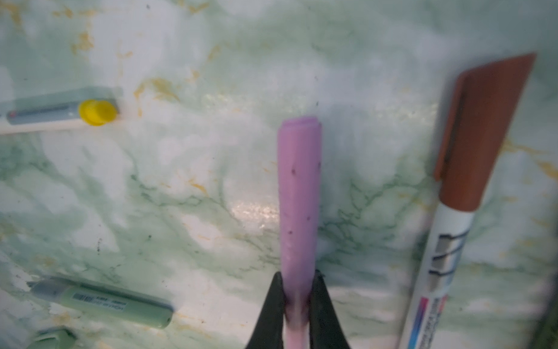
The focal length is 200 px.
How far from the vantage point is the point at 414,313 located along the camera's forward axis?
8.4 centimetres

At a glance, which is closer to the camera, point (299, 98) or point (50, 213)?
point (299, 98)

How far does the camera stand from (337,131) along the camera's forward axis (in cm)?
7.2

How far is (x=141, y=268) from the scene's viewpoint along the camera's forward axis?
12.8 centimetres

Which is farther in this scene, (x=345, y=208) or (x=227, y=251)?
(x=227, y=251)

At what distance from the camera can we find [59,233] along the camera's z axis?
5.42 inches

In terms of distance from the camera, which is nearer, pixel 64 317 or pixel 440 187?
pixel 440 187

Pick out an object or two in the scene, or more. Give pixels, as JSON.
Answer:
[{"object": "pink pen", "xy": [299, 195]}]

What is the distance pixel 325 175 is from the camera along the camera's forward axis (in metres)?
0.079

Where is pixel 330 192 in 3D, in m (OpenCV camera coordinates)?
(0.021, 0.007, 0.081)

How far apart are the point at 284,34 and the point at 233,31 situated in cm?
1.9

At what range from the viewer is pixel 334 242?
3.45 inches

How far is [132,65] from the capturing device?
8.5cm

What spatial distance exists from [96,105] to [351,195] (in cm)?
10.9

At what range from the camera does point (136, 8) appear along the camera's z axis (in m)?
0.077

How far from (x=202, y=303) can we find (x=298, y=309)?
79 mm

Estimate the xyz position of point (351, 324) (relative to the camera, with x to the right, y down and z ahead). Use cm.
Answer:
(3.7, 6.9, 10.1)

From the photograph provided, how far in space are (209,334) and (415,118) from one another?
0.159 metres
